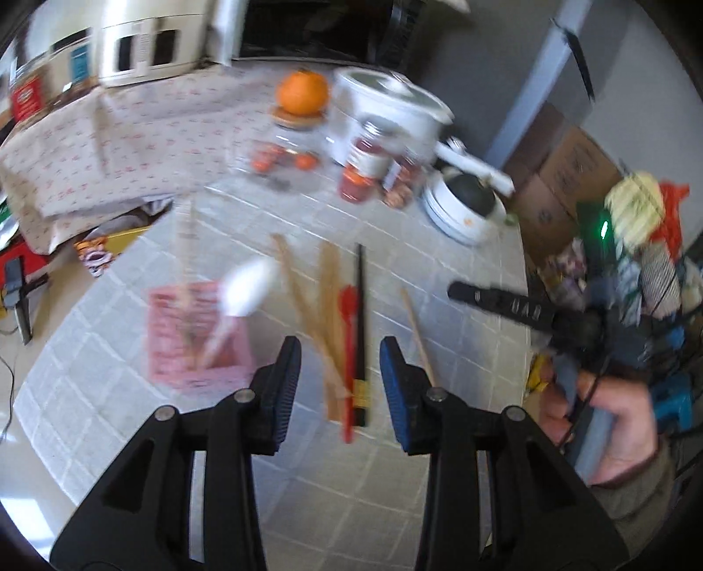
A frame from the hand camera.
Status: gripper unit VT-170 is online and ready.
> I want to know how far the wooden chopstick @ (187, 246) is from the camera. (Unit: centimeters) Roughly is fine.
32
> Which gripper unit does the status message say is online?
VT-170
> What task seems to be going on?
Utensils on a table are being sorted into a pink basket.
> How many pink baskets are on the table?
One basket
> I'm wondering how far the white spoon @ (251, 286) is from the spot at pixel (342, 380). (Unit: centimeters) Roughly is fine.
16
> Estimate how far from the lens the white spoon @ (251, 286) is. (Unit: centimeters) Roughly is fine.
18
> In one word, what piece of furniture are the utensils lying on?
Table
